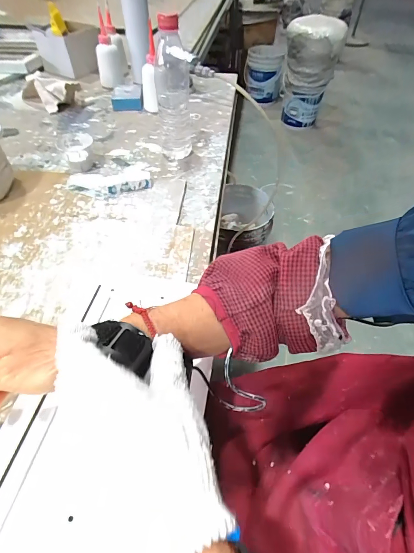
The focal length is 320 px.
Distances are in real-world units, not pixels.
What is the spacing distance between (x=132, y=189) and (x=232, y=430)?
1.319ft

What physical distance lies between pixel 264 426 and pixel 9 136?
0.765 metres

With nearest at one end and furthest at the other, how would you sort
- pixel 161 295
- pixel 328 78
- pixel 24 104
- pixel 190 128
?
1. pixel 161 295
2. pixel 190 128
3. pixel 24 104
4. pixel 328 78

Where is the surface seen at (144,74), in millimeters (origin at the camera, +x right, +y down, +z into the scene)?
(-145, -472, 750)

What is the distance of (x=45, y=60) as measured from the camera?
930 millimetres

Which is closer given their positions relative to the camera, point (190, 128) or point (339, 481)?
point (339, 481)

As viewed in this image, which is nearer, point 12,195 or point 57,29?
point 12,195

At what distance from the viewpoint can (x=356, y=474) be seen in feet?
0.890

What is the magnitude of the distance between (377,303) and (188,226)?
31.4 cm

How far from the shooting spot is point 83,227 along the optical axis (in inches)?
19.22

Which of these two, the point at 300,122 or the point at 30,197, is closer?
the point at 30,197

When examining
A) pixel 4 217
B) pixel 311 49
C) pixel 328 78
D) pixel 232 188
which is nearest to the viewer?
pixel 4 217

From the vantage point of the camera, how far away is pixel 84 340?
0.659 ft

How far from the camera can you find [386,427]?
28.5cm

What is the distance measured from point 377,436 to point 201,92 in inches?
34.77

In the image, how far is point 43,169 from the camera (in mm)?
606

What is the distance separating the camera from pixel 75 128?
2.360 feet

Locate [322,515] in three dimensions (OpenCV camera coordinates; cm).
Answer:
(9.1, 18.9, 25.4)

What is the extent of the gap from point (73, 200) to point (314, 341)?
1.463 ft

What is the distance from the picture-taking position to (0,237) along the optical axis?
18.68 inches

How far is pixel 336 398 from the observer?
1.102 ft

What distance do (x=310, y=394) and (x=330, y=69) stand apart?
255.9 cm

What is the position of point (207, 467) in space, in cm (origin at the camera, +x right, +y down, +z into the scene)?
(0.0, 10.2, 17.2)
